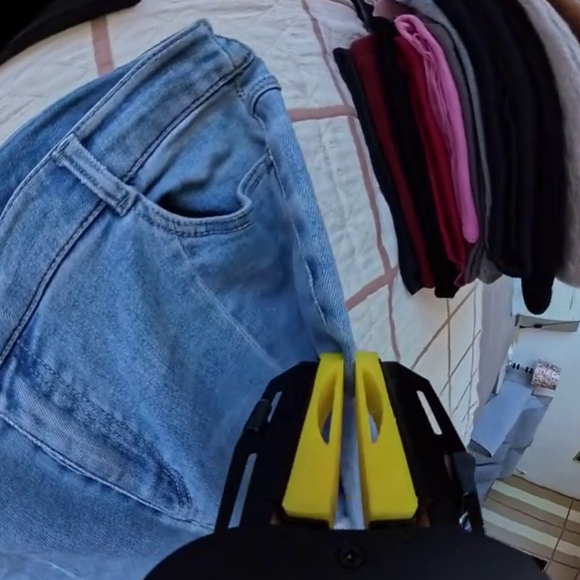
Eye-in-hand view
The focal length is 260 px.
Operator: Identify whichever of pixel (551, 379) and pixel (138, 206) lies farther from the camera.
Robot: pixel (551, 379)
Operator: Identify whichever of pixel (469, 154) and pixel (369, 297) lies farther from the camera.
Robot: pixel (369, 297)
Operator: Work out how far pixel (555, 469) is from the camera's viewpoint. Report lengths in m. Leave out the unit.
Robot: 1.81
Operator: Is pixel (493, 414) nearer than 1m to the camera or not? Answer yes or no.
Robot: no
